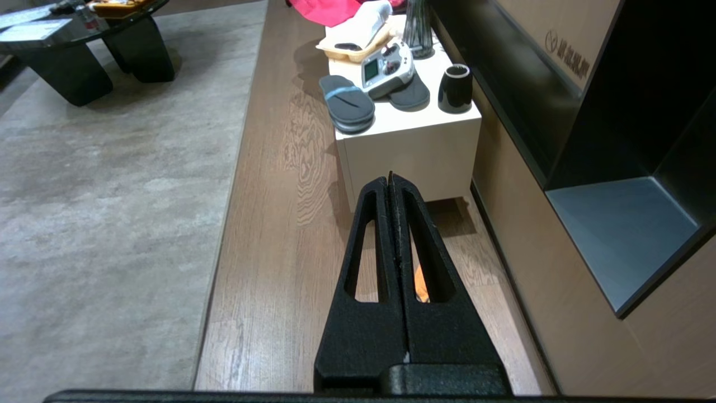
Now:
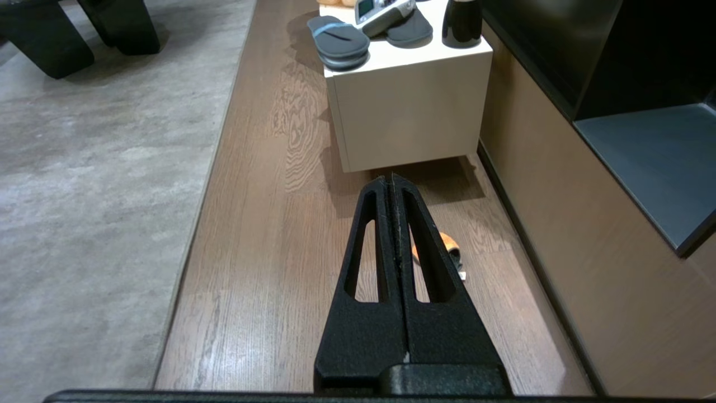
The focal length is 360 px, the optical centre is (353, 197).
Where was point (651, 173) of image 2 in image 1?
[605, 241]
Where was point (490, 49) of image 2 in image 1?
[479, 115]
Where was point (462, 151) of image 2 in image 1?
[457, 194]
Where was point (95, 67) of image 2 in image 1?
[114, 94]
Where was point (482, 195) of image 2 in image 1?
[474, 231]
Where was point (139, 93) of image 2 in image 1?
[158, 122]
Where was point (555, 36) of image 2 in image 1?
[533, 112]
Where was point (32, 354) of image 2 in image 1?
[81, 375]
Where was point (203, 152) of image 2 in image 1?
[221, 184]
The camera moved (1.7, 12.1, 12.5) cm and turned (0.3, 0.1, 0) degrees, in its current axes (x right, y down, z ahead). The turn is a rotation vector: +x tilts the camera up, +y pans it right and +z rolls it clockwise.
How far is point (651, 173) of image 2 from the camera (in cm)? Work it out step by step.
Same point in image 1: (605, 241)
Lens distortion: too large to triangulate
Estimated depth ≈ 52.5 cm
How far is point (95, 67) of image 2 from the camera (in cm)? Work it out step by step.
Same point in image 1: (114, 94)
Lens distortion: small
Corrected for the turn = (114, 94) rotated by (-0.3, -0.1, 0) degrees = (113, 96)
Disparity in y = 96 - 67 = 29 px
Pixels from centre = 96 - 197 = -101 px
Depth = (focal length × move down - pixels from centre × move ahead) / disparity = (360 × 12.1 - (-101) × 12.5) / 29 = (4356 - (-1262.5)) / 29 = 5618.5 / 29 = 193.7 cm
